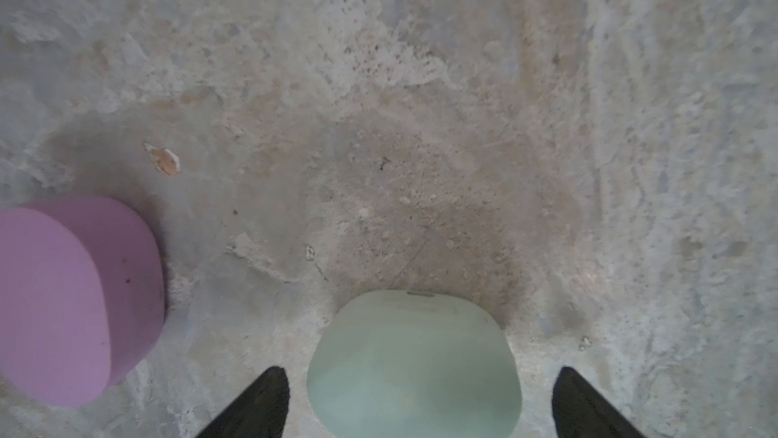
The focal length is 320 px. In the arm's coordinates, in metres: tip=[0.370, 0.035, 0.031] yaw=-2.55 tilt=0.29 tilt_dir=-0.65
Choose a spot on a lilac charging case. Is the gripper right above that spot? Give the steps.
Lilac charging case: pixel (64, 256)
Where the gripper would land: (418, 381)
Offset right in the image ≈ -0.097 m
Offset up in the image ≈ 0.035 m
Image right, in the arm's axes = (cos(yaw), sin(yaw)) = (cos(-2.55), sin(-2.55)) = (-0.830, -0.558)
Image up, in the arm's axes = (-sin(yaw), cos(yaw)) = (0.558, -0.830)
Move = offset right × image right + offset up × image up = -0.097 × (-0.830, -0.558) + 0.035 × (0.558, -0.830) = (0.100, 0.025) m
New position = tip + move = (0.370, 0.035) + (0.100, 0.025) = (0.470, 0.060) m
Length of the move = √(0.100² + 0.025²) = 0.103 m
Lined up (within 0.02 m)? 0.103 ≥ 0.02, so no
